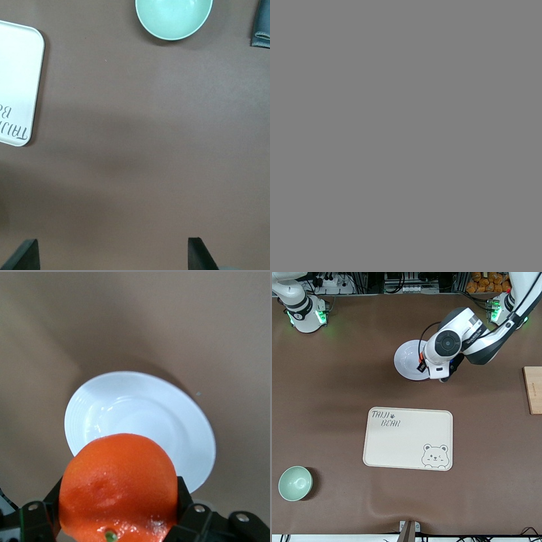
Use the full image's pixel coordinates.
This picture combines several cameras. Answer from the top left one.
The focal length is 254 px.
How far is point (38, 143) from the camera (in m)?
0.595
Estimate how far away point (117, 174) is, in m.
0.577
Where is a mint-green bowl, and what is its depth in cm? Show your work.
Location: (173, 11)
Edges: (137, 16), (208, 16)
Size in the image = 208 - 137 = 71 px
Actual size ≈ 12.5 cm
Depth = focal length · actual size / size in the image = 254 · 12.5 / 71 = 44.7 cm
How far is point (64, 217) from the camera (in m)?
0.622
